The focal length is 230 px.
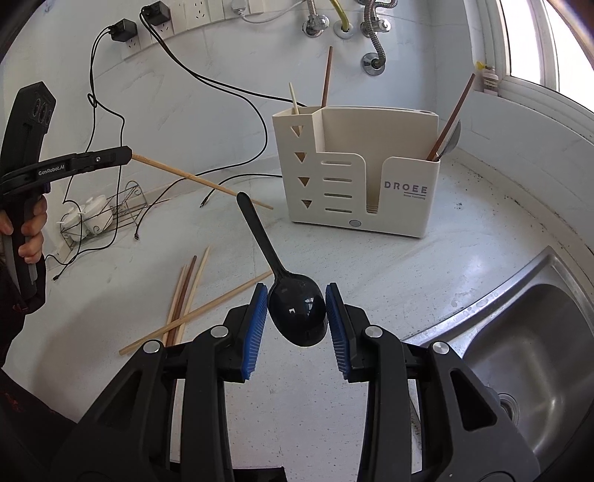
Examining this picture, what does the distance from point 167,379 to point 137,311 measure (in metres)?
0.272

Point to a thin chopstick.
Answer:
(202,181)

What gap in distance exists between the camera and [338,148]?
0.298 metres

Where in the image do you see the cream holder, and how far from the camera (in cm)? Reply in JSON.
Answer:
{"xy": [356, 174], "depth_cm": 26.9}

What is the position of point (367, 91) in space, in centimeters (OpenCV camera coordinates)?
(18.2, -36.0, 47.1)

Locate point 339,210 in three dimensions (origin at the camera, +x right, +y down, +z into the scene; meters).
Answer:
(0.061, -0.034, 0.316)

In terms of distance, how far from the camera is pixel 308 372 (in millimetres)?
182

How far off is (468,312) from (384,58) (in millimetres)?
501

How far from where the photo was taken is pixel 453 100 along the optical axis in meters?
0.433

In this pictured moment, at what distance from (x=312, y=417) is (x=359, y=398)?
0.044m

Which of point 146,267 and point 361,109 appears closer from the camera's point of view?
point 361,109

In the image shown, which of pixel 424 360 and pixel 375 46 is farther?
pixel 375 46

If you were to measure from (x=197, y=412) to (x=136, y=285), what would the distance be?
34.8 cm

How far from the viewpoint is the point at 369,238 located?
1.023 ft

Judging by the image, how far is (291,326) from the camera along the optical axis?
0.371 feet

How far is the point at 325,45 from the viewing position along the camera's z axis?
1.269 feet

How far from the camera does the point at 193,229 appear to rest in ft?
1.308

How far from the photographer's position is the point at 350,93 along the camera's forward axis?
47.1 cm

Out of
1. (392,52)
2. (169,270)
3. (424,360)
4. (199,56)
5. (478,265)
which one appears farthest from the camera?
(392,52)
